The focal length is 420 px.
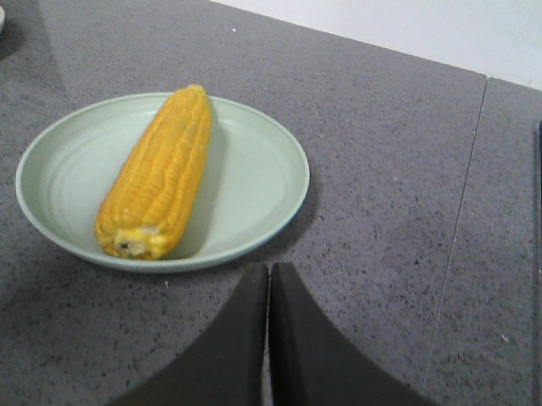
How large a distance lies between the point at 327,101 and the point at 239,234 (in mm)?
207

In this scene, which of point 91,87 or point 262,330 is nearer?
point 262,330

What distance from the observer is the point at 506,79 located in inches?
20.53

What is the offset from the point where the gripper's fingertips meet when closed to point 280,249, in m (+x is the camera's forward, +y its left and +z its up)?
(0.151, -0.006, -0.007)

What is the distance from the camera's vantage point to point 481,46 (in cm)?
52.4

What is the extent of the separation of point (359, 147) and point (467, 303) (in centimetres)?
15.7

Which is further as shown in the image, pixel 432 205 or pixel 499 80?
pixel 499 80

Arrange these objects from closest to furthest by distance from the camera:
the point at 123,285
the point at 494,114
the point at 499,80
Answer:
the point at 123,285, the point at 494,114, the point at 499,80

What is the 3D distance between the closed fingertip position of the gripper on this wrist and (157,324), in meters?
0.127

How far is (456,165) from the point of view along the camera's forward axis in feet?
1.201

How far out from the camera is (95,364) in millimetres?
204

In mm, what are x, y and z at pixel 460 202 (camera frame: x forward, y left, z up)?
(334, -149, -8)

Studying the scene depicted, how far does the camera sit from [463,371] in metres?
0.229

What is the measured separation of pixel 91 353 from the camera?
208mm

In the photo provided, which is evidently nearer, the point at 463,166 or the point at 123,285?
the point at 123,285

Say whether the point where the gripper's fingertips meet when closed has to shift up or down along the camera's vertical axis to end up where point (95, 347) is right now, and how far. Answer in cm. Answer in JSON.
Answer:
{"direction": "down", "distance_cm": 4.7}

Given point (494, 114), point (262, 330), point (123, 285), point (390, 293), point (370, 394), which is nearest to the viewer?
point (370, 394)

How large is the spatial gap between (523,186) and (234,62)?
12.17 inches

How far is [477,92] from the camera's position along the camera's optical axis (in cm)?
47.7

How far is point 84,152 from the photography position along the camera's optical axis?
11.95 inches

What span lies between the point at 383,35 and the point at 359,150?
276 millimetres

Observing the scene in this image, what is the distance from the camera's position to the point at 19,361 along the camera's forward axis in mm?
199

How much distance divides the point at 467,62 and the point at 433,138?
208 millimetres

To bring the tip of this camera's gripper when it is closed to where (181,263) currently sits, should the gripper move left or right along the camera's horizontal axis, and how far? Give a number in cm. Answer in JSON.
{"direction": "left", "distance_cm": 4.9}

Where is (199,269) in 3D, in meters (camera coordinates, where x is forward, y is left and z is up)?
(0.252, 0.043, -0.046)

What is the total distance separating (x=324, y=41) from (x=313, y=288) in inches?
15.02

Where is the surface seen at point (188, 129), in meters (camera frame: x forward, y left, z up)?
(0.287, 0.057, 0.043)
